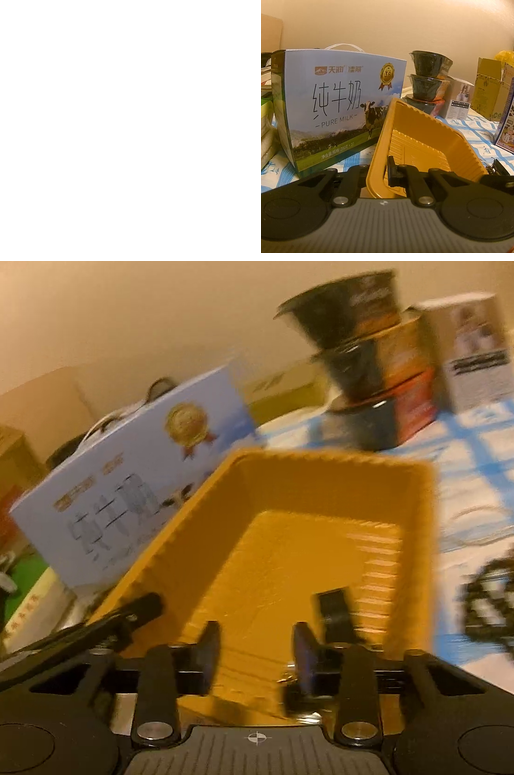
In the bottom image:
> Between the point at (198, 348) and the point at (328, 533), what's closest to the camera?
the point at (328, 533)
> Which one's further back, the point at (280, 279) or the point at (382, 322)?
the point at (280, 279)
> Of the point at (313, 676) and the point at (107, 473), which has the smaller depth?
the point at (313, 676)
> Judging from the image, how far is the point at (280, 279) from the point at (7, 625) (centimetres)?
113.1 centimetres
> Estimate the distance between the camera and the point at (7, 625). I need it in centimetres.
32.7 centimetres
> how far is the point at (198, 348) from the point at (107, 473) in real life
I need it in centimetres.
95.3 centimetres
